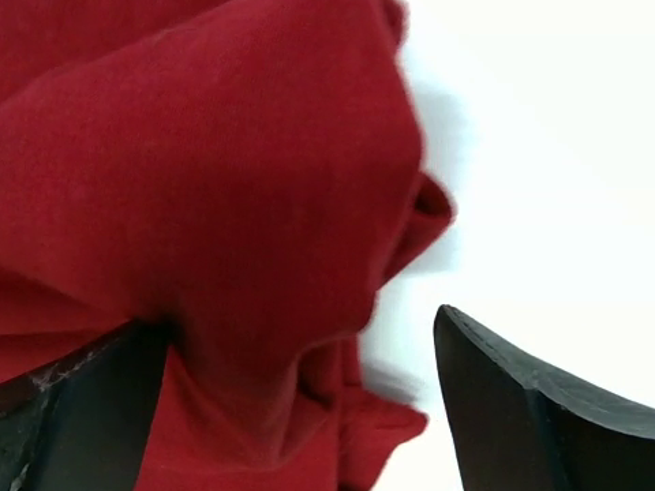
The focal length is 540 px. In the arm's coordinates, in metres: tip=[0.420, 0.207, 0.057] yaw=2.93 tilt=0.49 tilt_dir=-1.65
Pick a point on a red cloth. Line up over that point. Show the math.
Red cloth: pixel (148, 117)
Where the gripper would land: (300, 320)
Offset right in the image ≈ -0.032 m
Offset up in the image ≈ 0.057 m
Image right, in the arm's axes = (cos(yaw), sin(yaw)) = (cos(2.93), sin(2.93)) = (-0.978, 0.210)
Image up, in the arm's axes = (-sin(yaw), cos(yaw)) = (-0.210, -0.978)
Move = offset right × image right + offset up × image up = -0.032 × (-0.978, 0.210) + 0.057 × (-0.210, -0.978) = (0.019, -0.062) m
Target = tip + move = (0.420, 0.207) + (0.019, -0.062) = (0.439, 0.145) m
Length of the move = √(0.019² + (-0.062)²) = 0.065 m
Lined up to begin with (within 0.02 m)? 0.065 ≥ 0.02, so no
